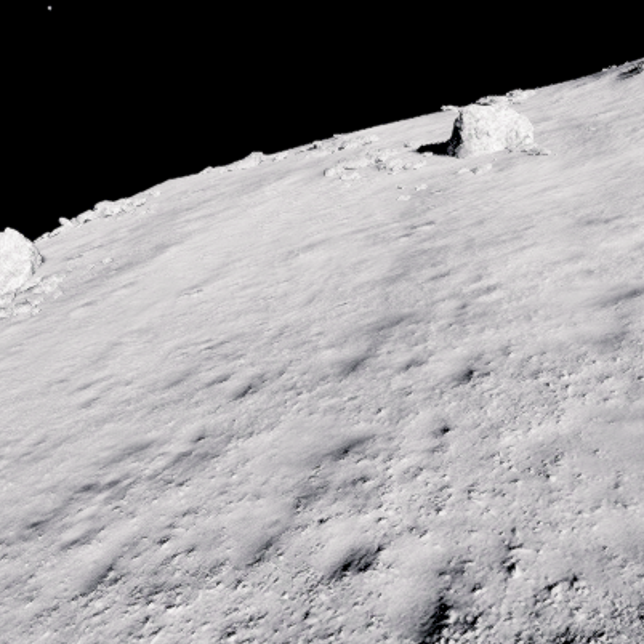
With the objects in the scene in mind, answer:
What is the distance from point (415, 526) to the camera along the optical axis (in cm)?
587

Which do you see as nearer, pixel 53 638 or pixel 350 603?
pixel 350 603

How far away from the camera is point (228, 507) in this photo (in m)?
7.00

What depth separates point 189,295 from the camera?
1639 cm

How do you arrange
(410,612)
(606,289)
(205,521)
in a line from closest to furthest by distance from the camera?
(410,612), (205,521), (606,289)

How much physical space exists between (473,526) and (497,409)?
210cm

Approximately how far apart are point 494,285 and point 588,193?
20.6 ft

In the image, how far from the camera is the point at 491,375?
8.15 metres

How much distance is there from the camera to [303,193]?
2417 centimetres

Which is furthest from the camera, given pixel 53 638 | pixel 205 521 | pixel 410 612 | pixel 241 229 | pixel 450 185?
pixel 241 229

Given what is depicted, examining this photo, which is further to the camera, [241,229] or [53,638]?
[241,229]

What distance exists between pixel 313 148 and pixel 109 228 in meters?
14.7

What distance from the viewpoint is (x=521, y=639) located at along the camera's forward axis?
444 cm

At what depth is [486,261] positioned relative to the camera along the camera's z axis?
12.6 meters

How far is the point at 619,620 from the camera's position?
4.37 m

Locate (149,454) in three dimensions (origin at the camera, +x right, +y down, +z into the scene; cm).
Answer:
(-302, 226, 889)

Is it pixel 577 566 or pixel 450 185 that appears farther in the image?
pixel 450 185

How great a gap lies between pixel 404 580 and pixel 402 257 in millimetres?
10322

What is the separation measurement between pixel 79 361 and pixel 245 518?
9497 millimetres

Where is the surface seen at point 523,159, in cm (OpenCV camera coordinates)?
(782, -649, 2047)

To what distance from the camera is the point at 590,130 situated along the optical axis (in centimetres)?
2199

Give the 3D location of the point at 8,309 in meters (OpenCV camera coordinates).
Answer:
(-12.95, -0.52, 20.08)

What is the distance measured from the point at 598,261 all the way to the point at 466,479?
6844mm
